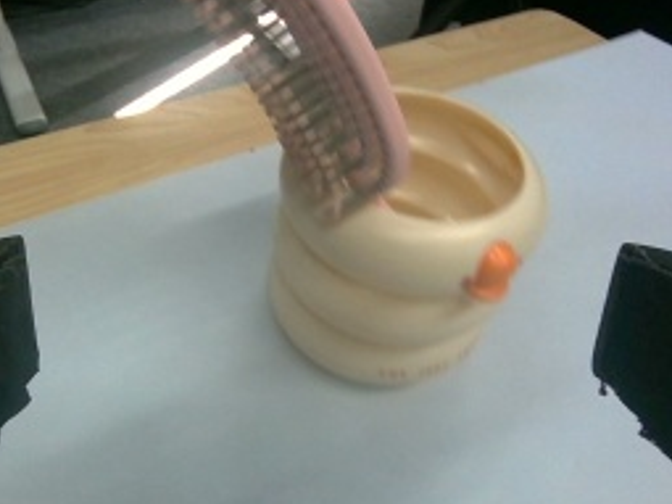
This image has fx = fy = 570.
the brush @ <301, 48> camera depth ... 5.7 inches
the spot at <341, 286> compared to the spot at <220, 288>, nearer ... the spot at <341, 286>
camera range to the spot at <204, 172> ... 13.4 inches
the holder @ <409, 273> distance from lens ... 7.9 inches
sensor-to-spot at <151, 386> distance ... 9.6 inches
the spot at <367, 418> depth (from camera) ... 9.9 inches
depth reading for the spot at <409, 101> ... 9.7 inches
